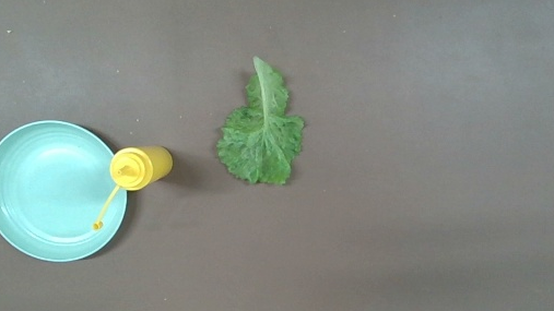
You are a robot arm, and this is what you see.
Input: Give your best guess for how wide the green lettuce leaf is.
a: 10.5 cm
b: 6.3 cm
Output: a
Input: Is the mint-green plate or is the yellow mustard bottle the farther one from the camera?
a: the mint-green plate
b: the yellow mustard bottle
Output: a
Input: I want to know how far the green lettuce leaf at pixel column 263, row 135 is from the yellow mustard bottle at pixel column 140, row 168.
a: 32.3 cm
b: 87.2 cm
c: 53.1 cm
d: 19.6 cm
Output: d
